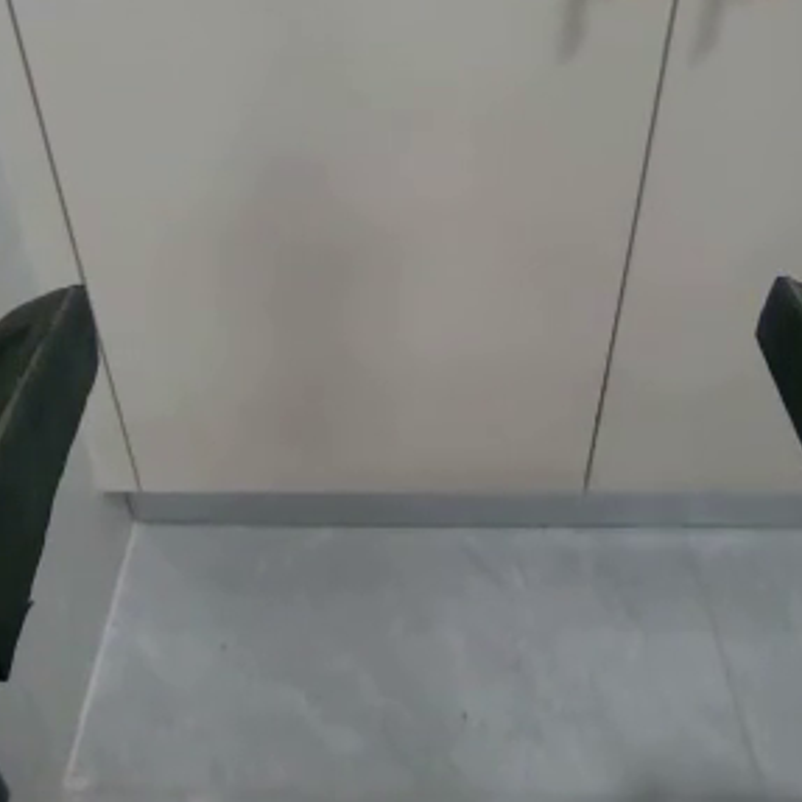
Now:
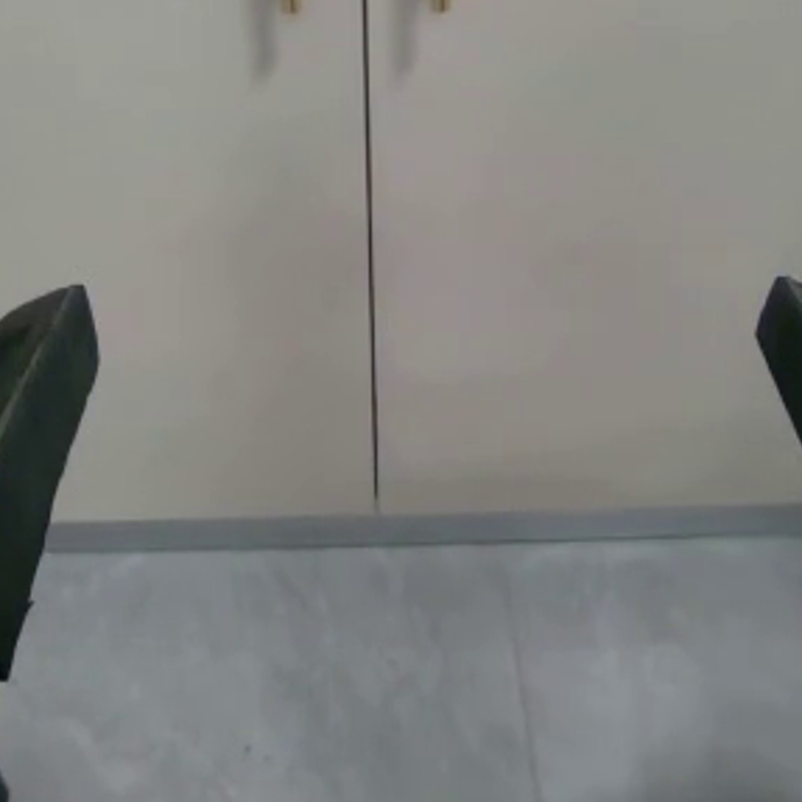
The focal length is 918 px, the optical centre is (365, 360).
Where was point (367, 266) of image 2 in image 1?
[624, 243]
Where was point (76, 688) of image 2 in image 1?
[285, 654]
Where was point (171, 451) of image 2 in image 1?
[396, 422]
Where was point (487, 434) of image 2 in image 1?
[703, 411]
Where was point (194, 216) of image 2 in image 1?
[470, 190]
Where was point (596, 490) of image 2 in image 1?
[796, 470]
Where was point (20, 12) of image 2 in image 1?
out of view
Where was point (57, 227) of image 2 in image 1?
[337, 198]
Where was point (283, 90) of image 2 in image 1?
[583, 68]
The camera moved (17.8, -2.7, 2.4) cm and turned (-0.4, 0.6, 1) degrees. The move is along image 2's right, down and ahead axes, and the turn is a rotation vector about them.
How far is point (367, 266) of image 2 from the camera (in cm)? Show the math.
In image 1: (624, 243)
Lens distortion: small
Corrected for the turn = (624, 243) rotated by (0.4, -0.6, -1) degrees = (612, 232)
Disparity in x = 612 - 367 = 245 px
Pixels from centre = 612 - 365 = 247 px
Depth = (focal length * move right - pixels from centre * move ahead) / disparity = (918 * 17.8 - 247 * 2.4) / 245 = (16340.4 - 592.8) / 245 = 15747.6 / 245 = 64.3 cm
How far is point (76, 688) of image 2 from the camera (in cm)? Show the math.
In image 1: (285, 654)
Lens distortion: small
Corrected for the turn = (285, 654) rotated by (0.4, -0.6, -1) degrees = (281, 649)
Disparity in x = 281 - 76 = 205 px
Pixels from centre = 281 - 365 = -84 px
Depth = (focal length * move right - pixels from centre * move ahead) / disparity = (918 * 17.8 - (-84) * 2.4) / 205 = (16340.4 - (-201.6)) / 205 = 16542 / 205 = 80.7 cm
